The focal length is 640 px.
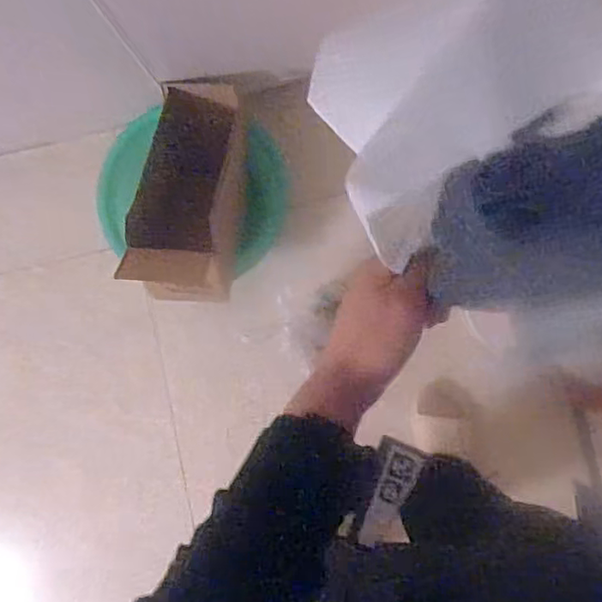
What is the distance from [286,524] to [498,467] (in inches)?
39.62

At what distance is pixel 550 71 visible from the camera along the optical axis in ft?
1.105

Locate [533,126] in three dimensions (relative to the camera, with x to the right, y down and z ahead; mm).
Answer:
(121, -91, 331)

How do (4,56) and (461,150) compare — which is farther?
(4,56)

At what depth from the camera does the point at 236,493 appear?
39.2 cm

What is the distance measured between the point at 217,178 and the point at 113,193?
0.203 metres

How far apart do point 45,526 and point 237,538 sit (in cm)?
152.9

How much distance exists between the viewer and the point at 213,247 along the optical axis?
3.873 feet

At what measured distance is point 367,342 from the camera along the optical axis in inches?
16.19

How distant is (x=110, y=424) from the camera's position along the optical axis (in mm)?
1783

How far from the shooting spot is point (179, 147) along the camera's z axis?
43.71 inches

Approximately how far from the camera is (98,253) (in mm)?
1743

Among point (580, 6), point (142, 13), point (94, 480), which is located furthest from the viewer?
point (94, 480)

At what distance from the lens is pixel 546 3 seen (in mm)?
364

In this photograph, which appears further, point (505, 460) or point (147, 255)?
point (505, 460)

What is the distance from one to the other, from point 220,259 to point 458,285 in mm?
844

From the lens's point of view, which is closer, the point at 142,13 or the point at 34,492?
the point at 142,13

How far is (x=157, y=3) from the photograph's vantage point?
3.379ft

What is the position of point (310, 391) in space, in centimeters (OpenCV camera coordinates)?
(0.6, 5.8, 41.0)

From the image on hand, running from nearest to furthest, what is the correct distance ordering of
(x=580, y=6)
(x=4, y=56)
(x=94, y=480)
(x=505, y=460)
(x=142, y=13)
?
(x=580, y=6) → (x=142, y=13) → (x=505, y=460) → (x=4, y=56) → (x=94, y=480)

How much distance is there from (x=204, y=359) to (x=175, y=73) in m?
0.577

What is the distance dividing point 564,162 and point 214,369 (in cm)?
108.9

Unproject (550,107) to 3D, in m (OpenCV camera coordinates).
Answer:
(0.129, -0.100, 0.329)
